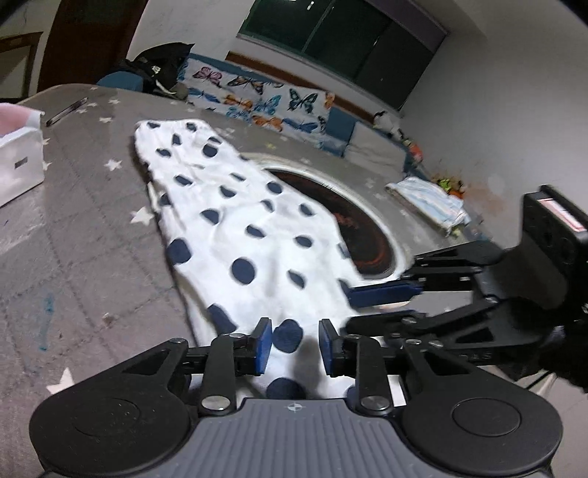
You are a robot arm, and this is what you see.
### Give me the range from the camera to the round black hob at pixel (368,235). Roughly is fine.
around 16 in

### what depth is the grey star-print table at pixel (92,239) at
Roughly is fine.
around 7 in

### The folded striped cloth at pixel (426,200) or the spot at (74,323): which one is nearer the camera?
the spot at (74,323)

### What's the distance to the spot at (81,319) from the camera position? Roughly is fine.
around 5 in

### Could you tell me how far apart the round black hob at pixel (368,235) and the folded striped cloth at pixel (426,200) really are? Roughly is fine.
around 14 in

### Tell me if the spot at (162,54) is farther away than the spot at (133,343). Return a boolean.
true

